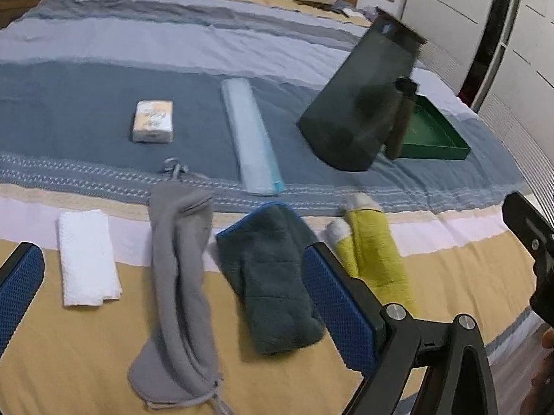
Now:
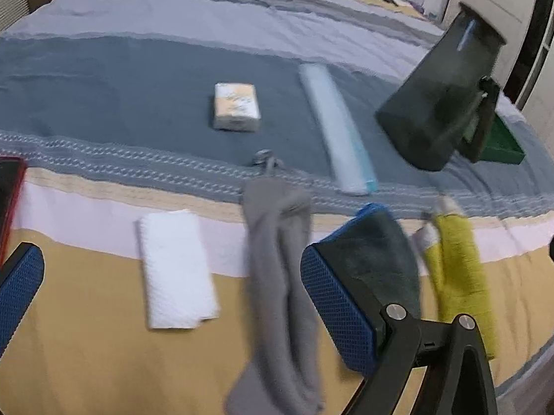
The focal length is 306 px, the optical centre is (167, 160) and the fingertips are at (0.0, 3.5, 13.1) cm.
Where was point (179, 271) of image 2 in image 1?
[89, 260]
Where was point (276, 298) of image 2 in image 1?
[168, 283]
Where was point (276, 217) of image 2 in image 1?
[173, 215]
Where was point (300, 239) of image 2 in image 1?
[196, 234]
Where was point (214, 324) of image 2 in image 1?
[117, 304]
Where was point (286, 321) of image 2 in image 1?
[177, 302]
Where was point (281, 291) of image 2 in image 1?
[172, 277]
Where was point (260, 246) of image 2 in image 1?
[158, 240]
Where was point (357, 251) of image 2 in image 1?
[253, 243]
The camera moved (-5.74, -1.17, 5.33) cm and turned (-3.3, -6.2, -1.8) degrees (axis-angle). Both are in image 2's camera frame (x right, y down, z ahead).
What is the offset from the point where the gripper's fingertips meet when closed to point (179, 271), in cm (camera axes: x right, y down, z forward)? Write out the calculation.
Same point in image 1: (89, 260)
Lens distortion: too large to triangulate
Depth by eye ~ 23.7 cm
Right of the camera ~ 1.0 cm
Down from the camera ~ 9.1 cm
Offset = (right, down, depth) - fingertips = (1.0, 9.1, 23.7) - (0.0, 3.5, 13.1) = (1.0, 5.6, 10.6) cm
Between the fingers? no
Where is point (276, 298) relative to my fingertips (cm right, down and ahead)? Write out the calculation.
Same point in image 1: (168, 283)
Lens distortion: too large to triangulate
Depth by eye ~ 20.5 cm
Right of the camera ~ 8.3 cm
Down from the camera ~ 10.6 cm
Offset = (right, down, depth) - fingertips = (8.3, 10.6, 20.5) - (0.0, 3.5, 13.1) = (8.3, 7.1, 7.4) cm
Between the fingers? no
